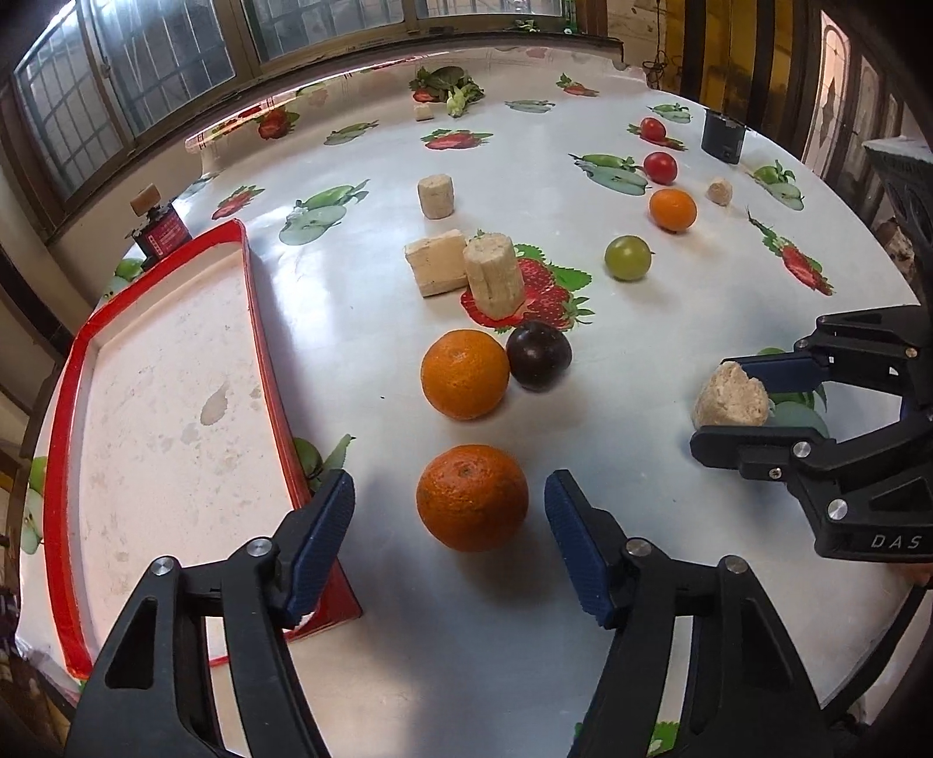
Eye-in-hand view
Q1. Judging by the image, how wide do you think the dark plum near [538, 354] is, in cm? Roughly is fine. Number only.
A1. 3

Q2. closest to cam between the dark plum near [538, 354] and the red-rimmed tray near [175, 418]?
A2. dark plum

Q3. Depth reading at the small red box near [161, 231], in cm? Roughly is fine. Number only.
A3. 26

